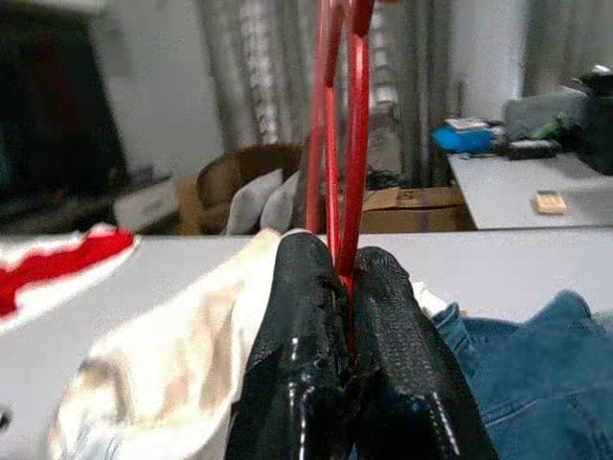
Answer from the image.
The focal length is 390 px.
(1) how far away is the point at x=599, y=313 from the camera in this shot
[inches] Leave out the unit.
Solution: 15.9
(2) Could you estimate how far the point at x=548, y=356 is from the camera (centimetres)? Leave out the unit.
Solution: 33.5
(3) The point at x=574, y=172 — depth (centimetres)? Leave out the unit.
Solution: 99.5
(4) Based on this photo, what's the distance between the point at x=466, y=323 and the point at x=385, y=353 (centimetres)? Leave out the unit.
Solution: 38.7
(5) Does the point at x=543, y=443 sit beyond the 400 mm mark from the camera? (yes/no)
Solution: No.
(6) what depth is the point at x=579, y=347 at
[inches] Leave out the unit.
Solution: 13.5
